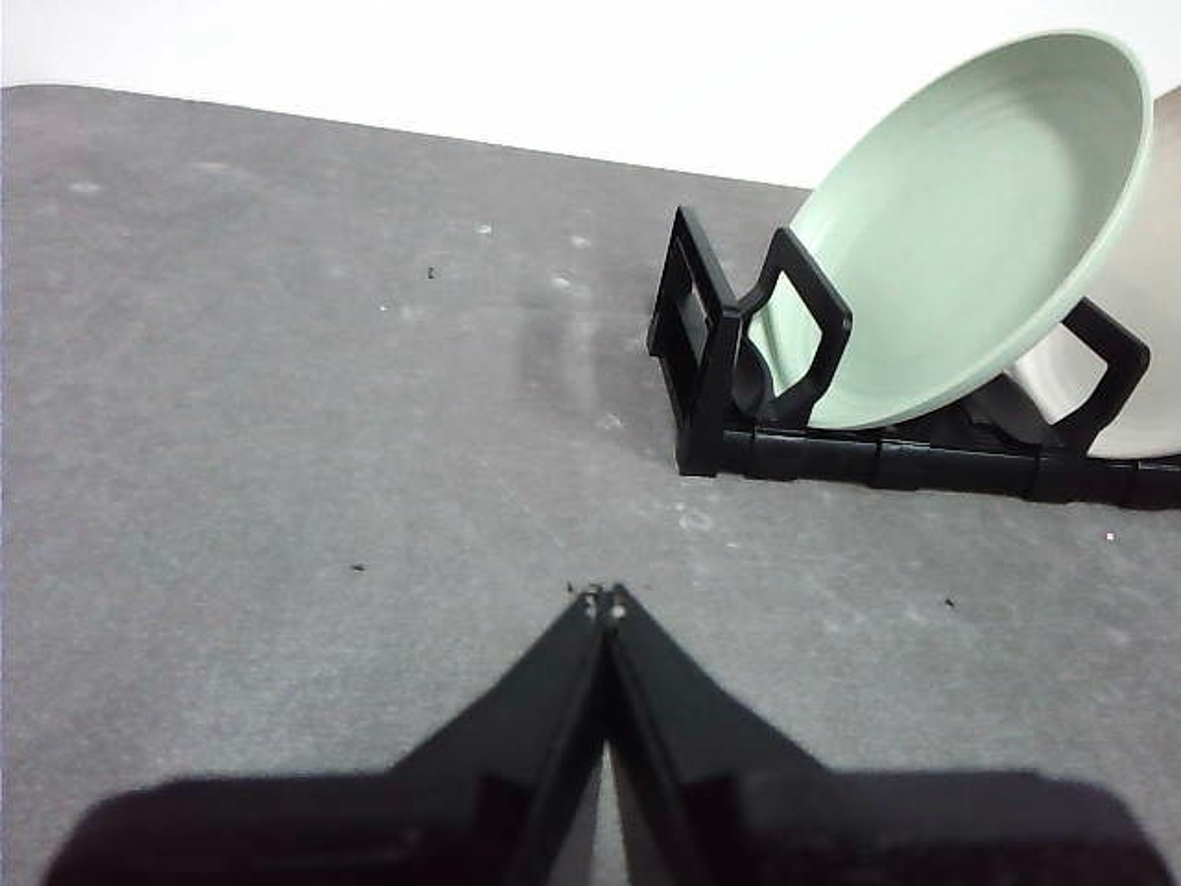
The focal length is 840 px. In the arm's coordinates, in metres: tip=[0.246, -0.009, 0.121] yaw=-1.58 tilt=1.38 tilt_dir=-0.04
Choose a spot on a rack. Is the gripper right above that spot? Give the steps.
Rack: pixel (990, 442)
Going straight down, the gripper lands: below the picture
Offset right in the picture: about 0.196 m
Offset up in the picture: about 0.247 m
Picture right, in the arm's axes = (cos(yaw), sin(yaw)) = (cos(-1.58), sin(-1.58)) = (-0.009, -1.000)
Picture up, in the arm's axes = (-sin(yaw), cos(yaw)) = (1.000, -0.009)
Move = offset right * picture right + offset up * picture up = 0.196 * (-0.009, -1.000) + 0.247 * (1.000, -0.009) = (0.245, -0.198) m
New position = tip + move = (0.246, -0.009) + (0.245, -0.198) = (0.491, -0.207) m
Distance to move = sqrt(0.245^2 + (-0.198)^2) = 0.315 m
Lined up (within 0.02 m)? 0.315 >= 0.02, so no
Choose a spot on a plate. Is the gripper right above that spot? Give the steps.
Plate: pixel (962, 229)
Going straight down, the gripper lands: below the picture
Offset right in the picture: about 0.161 m
Offset up in the picture: about 0.282 m
Picture right, in the arm's axes = (cos(yaw), sin(yaw)) = (cos(-1.58), sin(-1.58)) = (-0.009, -1.000)
Picture up, in the arm's axes = (-sin(yaw), cos(yaw)) = (1.000, -0.009)
Move = offset right * picture right + offset up * picture up = 0.161 * (-0.009, -1.000) + 0.282 * (1.000, -0.009) = (0.281, -0.164) m
New position = tip + move = (0.246, -0.009) + (0.281, -0.164) = (0.527, -0.173) m
Distance to move = sqrt(0.281^2 + (-0.164)^2) = 0.325 m
Lined up (within 0.02 m)? 0.325 >= 0.02, so no
